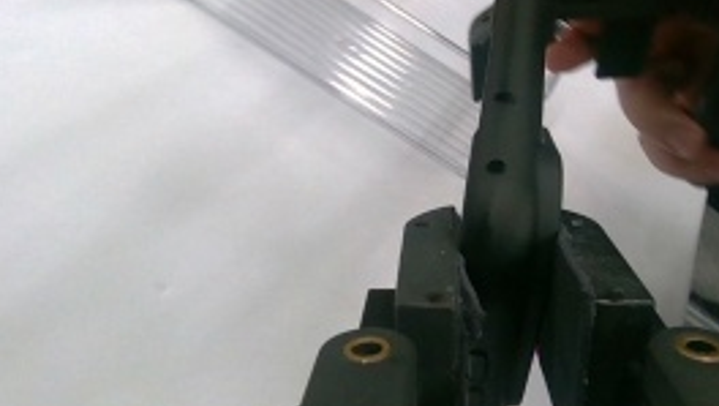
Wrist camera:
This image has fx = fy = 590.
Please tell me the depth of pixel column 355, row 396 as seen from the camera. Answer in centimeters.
6.3
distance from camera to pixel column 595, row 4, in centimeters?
18.3
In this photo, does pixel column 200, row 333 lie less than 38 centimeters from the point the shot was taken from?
yes
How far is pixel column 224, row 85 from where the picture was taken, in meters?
0.351
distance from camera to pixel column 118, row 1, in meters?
0.367
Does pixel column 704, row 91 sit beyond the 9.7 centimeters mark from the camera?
yes
